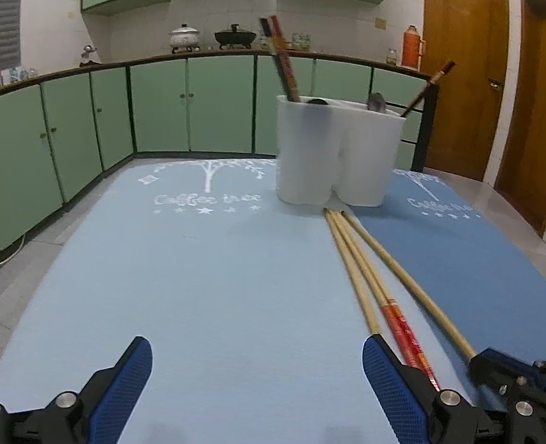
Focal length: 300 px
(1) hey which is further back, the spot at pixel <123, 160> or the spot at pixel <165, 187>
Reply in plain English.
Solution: Ranking the spot at pixel <123, 160> and the spot at pixel <165, 187> by depth, the farther comes out as the spot at pixel <123, 160>.
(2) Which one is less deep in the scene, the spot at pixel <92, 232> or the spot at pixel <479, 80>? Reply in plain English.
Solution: The nearer to the camera, of the spot at pixel <92, 232> and the spot at pixel <479, 80>, is the spot at pixel <92, 232>.
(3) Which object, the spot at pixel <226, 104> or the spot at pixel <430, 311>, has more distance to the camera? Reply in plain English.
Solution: Between the spot at pixel <226, 104> and the spot at pixel <430, 311>, the one lying at greater depth is the spot at pixel <226, 104>.
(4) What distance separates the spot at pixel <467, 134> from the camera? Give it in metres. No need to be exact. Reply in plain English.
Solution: The spot at pixel <467, 134> appears at a camera distance of 2.2 m.
